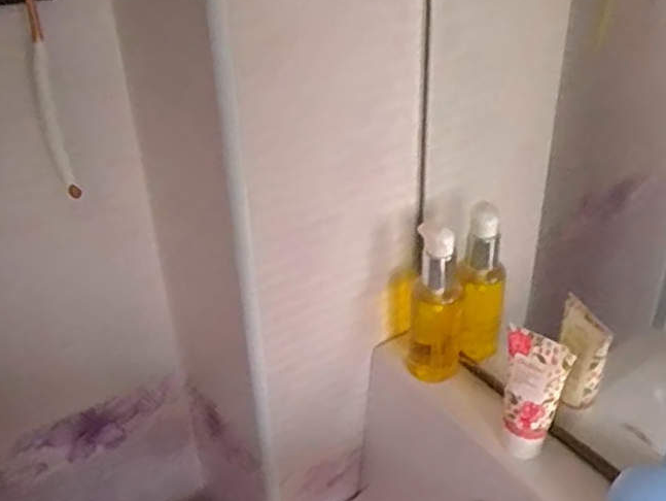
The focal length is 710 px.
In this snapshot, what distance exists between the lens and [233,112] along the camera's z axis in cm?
46.4

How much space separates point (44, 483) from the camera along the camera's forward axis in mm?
747

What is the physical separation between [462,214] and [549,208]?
1.154ft

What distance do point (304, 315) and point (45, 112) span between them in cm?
25.4

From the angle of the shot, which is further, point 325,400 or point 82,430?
point 82,430

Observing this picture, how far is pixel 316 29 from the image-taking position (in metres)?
0.49

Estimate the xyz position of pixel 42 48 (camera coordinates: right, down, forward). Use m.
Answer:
(-0.190, -0.132, 0.464)

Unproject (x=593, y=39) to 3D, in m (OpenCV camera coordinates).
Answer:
(0.298, -0.241, 0.808)

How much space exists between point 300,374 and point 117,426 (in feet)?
0.83

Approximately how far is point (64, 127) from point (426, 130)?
0.28m

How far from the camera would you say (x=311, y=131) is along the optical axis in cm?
51.3

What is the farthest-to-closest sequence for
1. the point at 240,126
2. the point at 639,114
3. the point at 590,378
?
the point at 639,114 > the point at 590,378 > the point at 240,126

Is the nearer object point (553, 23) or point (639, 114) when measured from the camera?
point (553, 23)

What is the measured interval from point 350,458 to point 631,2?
0.60m

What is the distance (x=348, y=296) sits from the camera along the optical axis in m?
0.62

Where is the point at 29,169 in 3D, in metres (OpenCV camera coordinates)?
(-0.223, -0.059, 0.521)

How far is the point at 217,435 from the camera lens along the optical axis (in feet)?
2.79

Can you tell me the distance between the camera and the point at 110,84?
0.57 m

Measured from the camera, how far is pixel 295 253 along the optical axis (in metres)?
0.55

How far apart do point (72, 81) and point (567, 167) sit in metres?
0.64

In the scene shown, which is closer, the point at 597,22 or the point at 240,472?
the point at 597,22

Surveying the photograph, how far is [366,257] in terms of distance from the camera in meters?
0.61

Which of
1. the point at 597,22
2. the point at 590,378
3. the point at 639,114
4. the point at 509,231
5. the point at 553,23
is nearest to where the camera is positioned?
the point at 590,378
